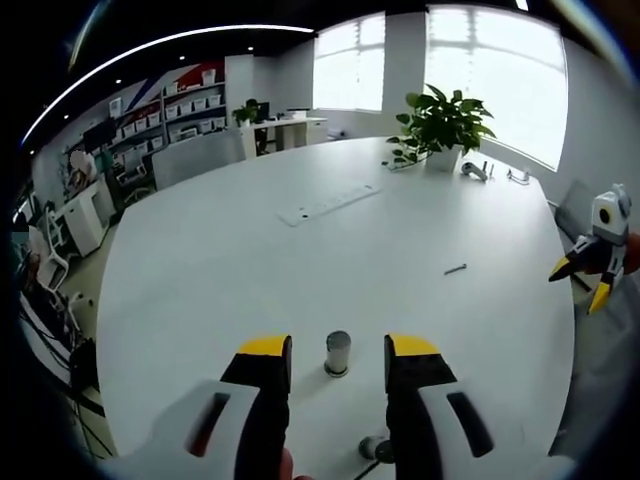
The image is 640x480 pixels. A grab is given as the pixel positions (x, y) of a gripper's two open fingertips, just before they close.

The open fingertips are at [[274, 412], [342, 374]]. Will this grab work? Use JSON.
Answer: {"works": false, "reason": "finger_hits_object"}

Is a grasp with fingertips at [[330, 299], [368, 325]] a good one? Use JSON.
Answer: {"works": false, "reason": "misses"}

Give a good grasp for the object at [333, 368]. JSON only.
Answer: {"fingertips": [[314, 353], [360, 356]]}

